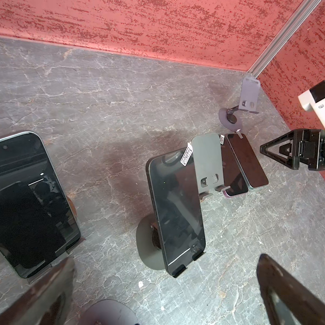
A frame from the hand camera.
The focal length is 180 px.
In which lateral direction, left or right, does the dark phone located at (7, 202) sit relative to the gripper?
Options: right | left
left
Determine the axial distance between the fingertips and the round-footed stand located at (146, 247).
Options: 22.7 cm | 36.4 cm | 8.9 cm | 14.2 cm
14.2 cm
how far forward must the claw go to be level with the dark phone located at (7, 202)
Options: 7.7 cm | 5.4 cm
7.7 cm
What side-to-side motion aligns the claw with the round-footed stand located at (146, 247)?
Options: 2.9 cm to the left | 2.9 cm to the right
2.9 cm to the left
